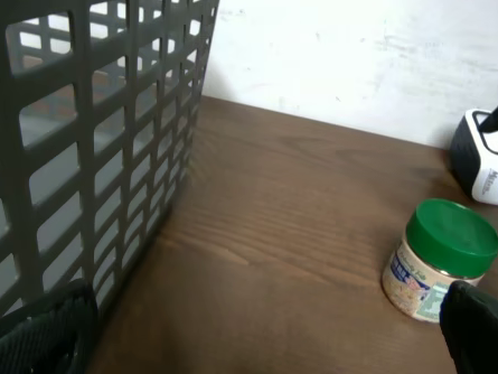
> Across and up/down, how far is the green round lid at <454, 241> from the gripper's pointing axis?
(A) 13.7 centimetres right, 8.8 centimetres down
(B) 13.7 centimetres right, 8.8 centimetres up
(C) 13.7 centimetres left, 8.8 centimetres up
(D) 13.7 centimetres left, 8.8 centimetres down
A
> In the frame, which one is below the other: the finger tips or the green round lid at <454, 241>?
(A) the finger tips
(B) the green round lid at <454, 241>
A
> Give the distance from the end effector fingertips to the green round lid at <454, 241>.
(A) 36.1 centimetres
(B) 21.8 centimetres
B
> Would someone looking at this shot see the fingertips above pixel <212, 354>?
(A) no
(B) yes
B
